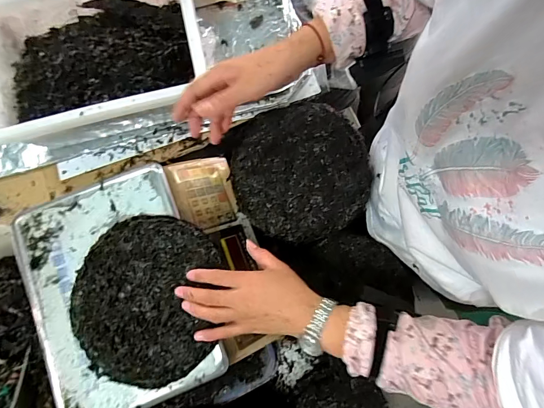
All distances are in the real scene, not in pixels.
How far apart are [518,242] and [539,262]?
1.7 centimetres

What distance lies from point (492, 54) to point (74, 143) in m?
0.687

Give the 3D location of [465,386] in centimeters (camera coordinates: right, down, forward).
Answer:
(18.2, 17.0, 32.3)

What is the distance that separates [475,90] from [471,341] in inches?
9.92

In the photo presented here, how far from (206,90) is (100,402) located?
444mm

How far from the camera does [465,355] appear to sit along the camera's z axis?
33.4 centimetres

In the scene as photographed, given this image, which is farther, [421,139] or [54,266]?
[54,266]

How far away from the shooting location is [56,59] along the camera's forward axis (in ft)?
2.001

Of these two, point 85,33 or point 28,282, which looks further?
point 85,33

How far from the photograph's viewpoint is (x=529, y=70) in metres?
0.198

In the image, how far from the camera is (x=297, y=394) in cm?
71.7

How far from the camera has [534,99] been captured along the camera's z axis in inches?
7.83

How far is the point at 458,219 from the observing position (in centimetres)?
27.7

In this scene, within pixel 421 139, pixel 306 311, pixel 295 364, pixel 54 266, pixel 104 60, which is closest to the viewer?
pixel 421 139

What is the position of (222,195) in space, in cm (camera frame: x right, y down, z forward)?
(-8.5, -1.6, 61.3)

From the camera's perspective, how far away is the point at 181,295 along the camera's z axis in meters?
0.458

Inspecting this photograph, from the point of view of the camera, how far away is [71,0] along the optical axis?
0.648 meters

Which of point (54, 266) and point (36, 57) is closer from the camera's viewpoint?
point (54, 266)

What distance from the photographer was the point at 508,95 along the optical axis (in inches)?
8.40

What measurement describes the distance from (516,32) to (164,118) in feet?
1.918

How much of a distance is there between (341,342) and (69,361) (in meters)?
0.385

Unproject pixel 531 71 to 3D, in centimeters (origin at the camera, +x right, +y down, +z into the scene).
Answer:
(15.8, -8.1, 19.7)

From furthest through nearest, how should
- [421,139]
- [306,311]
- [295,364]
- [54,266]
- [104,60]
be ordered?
[295,364], [104,60], [54,266], [306,311], [421,139]
